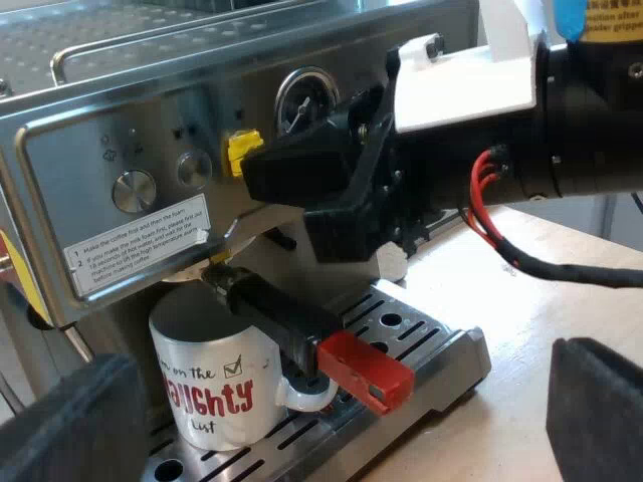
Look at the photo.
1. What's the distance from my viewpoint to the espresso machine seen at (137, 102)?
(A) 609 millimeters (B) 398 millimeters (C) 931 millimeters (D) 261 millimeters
(D)
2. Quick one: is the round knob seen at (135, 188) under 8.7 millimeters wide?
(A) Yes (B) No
(B)
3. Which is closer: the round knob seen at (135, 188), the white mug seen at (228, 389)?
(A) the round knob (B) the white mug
(A)
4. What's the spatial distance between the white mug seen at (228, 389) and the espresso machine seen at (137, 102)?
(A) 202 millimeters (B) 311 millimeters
(A)
